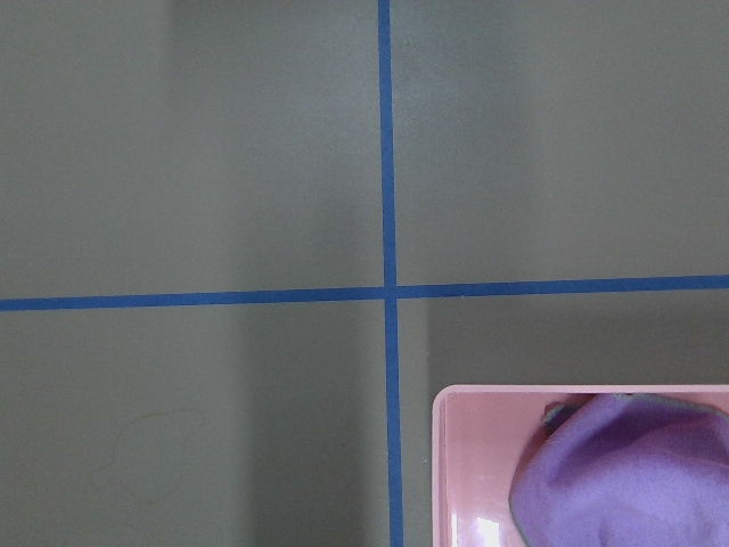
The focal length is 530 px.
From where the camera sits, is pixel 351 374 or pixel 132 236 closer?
pixel 351 374

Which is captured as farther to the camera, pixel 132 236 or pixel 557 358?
pixel 132 236

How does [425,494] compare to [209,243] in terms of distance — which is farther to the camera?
[209,243]

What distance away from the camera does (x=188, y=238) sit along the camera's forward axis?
1.447 feet

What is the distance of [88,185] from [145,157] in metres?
0.056

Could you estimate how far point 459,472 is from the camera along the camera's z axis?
0.395 metres

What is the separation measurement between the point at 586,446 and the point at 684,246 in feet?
0.555

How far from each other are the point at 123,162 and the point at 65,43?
0.428 feet

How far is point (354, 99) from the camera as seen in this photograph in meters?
0.441

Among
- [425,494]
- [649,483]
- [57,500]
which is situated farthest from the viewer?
[57,500]

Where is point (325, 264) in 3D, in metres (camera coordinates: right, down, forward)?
(-0.033, -0.006, 0.427)

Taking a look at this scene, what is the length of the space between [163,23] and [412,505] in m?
0.458

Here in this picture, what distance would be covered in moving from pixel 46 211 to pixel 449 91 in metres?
0.361

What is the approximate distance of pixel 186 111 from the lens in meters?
0.455

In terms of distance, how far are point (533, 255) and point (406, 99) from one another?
0.540ft

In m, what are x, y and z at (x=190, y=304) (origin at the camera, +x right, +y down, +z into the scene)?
(-0.144, 0.027, 0.434)

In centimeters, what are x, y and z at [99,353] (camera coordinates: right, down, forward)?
(-22.1, 6.8, 43.6)

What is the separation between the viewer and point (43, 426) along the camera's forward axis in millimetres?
434

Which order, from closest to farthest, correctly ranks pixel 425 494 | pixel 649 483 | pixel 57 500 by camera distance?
1. pixel 649 483
2. pixel 425 494
3. pixel 57 500

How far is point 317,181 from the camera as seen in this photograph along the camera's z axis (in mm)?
436

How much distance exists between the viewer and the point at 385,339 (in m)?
0.415

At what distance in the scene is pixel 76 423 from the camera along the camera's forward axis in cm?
43.1

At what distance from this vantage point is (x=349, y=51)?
44.7 cm
